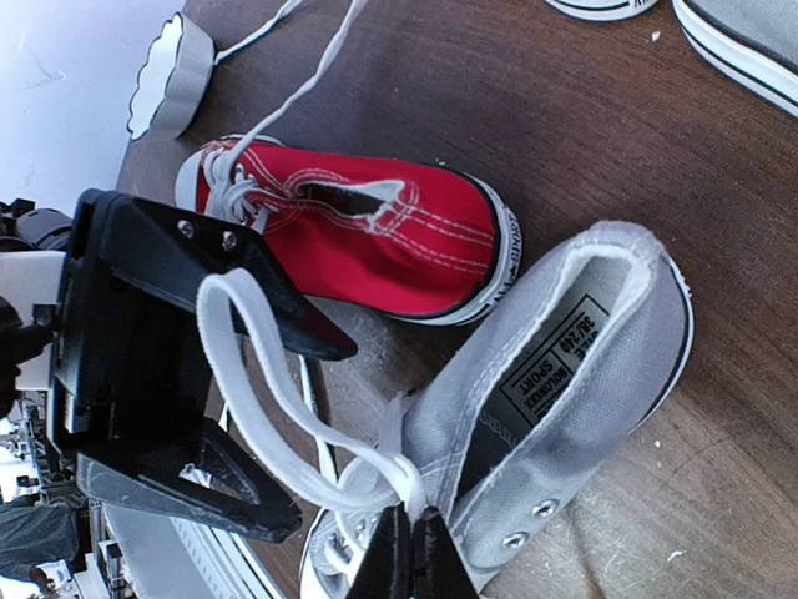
> Tell me the move, in the camera's own directions (left/right, up/down, forward/back), that brings the white scalloped bowl at (176, 71) to where the grey shoe at (580, 374) is. (in millimetres)
right 243, down 216, back 207
> In camera terms, the target is the red sneaker at (412, 242): what left/right, up/down and forward/back move should the grey shoe at (580, 374) make to get there? (in millimetres)
left 39, up 33, forward 26
